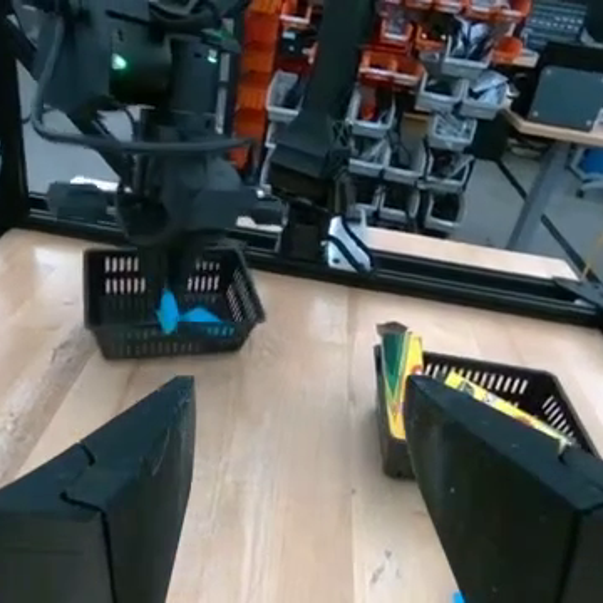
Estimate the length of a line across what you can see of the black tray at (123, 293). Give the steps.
Physical span ≈ 16.0 cm
Opposite edges: (86, 304), (260, 302)
Span in pixels = √((260 - 86)² + (304 - 302)²) = 174 px
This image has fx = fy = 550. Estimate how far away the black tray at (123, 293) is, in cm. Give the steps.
Depth = focal length × physical span / span in pixels = 550 × 16.0 / 174 = 50.6 cm
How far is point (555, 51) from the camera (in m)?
2.032
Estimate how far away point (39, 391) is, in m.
0.446
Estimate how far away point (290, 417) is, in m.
0.456
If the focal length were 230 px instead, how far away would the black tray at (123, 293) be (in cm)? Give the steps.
Depth = focal length × physical span / span in pixels = 230 × 16.0 / 174 = 21.1 cm
